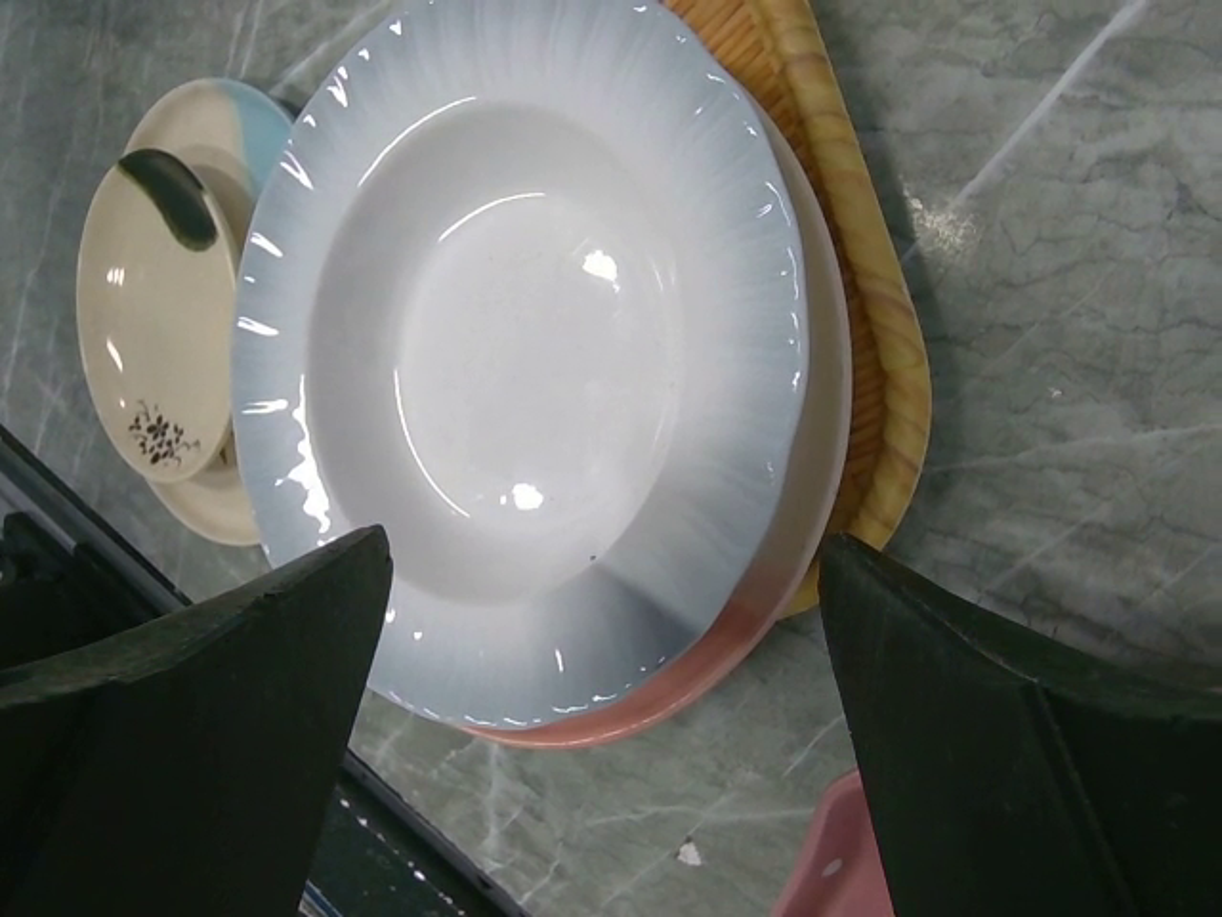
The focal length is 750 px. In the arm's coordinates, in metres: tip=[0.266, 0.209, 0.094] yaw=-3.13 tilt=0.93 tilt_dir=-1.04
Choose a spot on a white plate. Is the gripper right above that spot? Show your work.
White plate: at (520, 342)
Where the gripper would land: (638, 535)
Error right in the image ≈ -0.057 m
Error up in the image ≈ 0.043 m
Image right, in the arm's axes = (cos(yaw), sin(yaw)) = (cos(-3.13), sin(-3.13)) = (-1.000, -0.012)
Image up, in the arm's axes = (-sin(yaw), cos(yaw)) = (0.012, -1.000)
Move = error right × image right + error up × image up = -0.057 × (-1.000, -0.012) + 0.043 × (0.012, -1.000) = (0.058, -0.042) m
Target = tip + move = (0.266, 0.209) + (0.058, -0.042) = (0.324, 0.167) m
Distance to move = √(0.058² + (-0.042)²) = 0.072 m
Lined up (within 0.02 m)? 0.072 ≥ 0.02, so no
